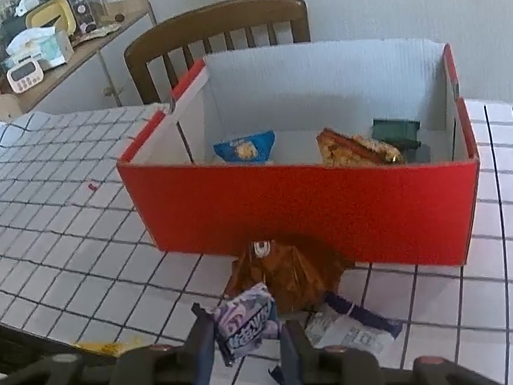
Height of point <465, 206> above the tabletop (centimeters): 7.0
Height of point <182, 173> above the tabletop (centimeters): 10.2
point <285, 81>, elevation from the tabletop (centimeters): 6.7
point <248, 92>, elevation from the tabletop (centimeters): 5.8
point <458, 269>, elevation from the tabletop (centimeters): 0.0
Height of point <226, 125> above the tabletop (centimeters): 1.5
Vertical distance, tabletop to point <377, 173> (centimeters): 10.3
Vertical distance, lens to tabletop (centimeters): 28.6
